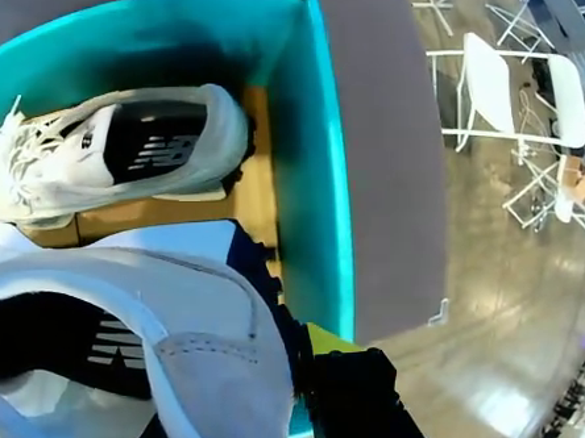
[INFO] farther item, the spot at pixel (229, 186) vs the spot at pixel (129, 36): The spot at pixel (229, 186).
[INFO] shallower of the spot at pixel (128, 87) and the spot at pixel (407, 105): The spot at pixel (128, 87).
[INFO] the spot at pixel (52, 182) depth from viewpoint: 0.14 m.
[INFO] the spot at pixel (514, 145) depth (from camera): 1.48 m.
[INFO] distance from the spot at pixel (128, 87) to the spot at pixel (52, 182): 0.12 m.
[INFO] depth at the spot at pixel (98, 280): 0.06 m.
